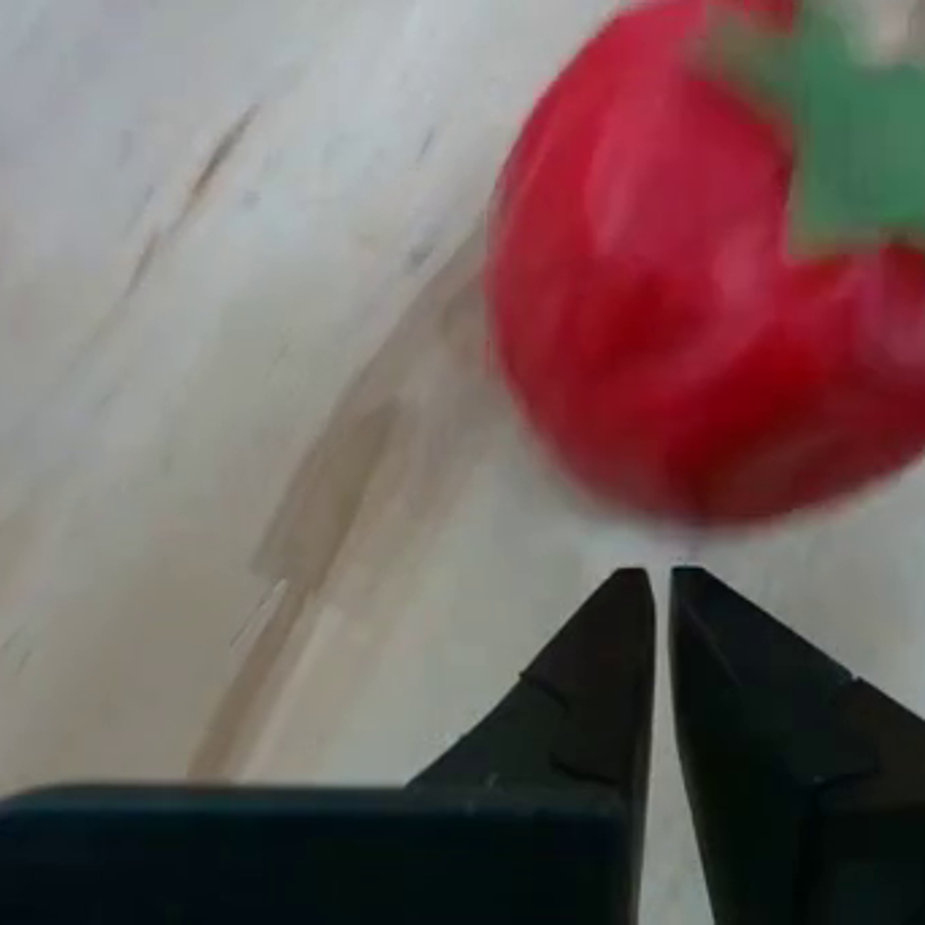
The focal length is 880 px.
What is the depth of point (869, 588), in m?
0.150
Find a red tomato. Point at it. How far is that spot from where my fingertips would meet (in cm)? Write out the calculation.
Where the fingertips would meet: at (665, 599), depth ≈ 11.0 cm
Red tomato: at (734, 380), depth ≈ 8.7 cm
Ahead = object depth − fingertip depth = 8.7 − 11.0 = -2.3 cm
Right of the fingertips ≈ 0.5 cm
Down from the fingertips ≈ -2.6 cm
Straight-line distance = √(ahead² + right² + down²) = √((-2.3)² + 0.5² + (-2.6)²) = 3.5 cm
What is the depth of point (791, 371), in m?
0.086
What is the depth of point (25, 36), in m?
0.125
